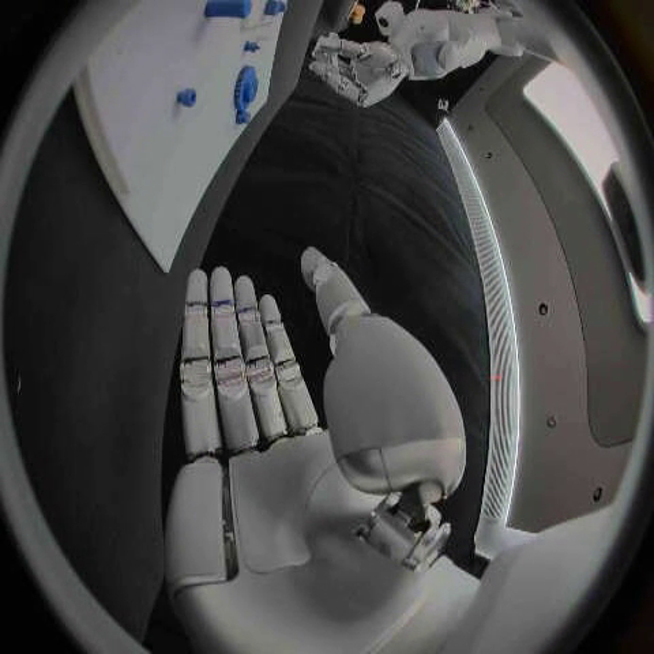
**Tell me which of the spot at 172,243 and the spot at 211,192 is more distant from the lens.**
The spot at 211,192

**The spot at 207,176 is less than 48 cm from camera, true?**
Yes

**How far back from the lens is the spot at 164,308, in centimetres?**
21.4 cm

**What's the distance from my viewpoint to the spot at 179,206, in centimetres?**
17.5 cm

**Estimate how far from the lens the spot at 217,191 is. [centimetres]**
28.3 cm

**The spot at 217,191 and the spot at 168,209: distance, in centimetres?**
16.2 cm

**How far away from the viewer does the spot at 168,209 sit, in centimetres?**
15.5 cm

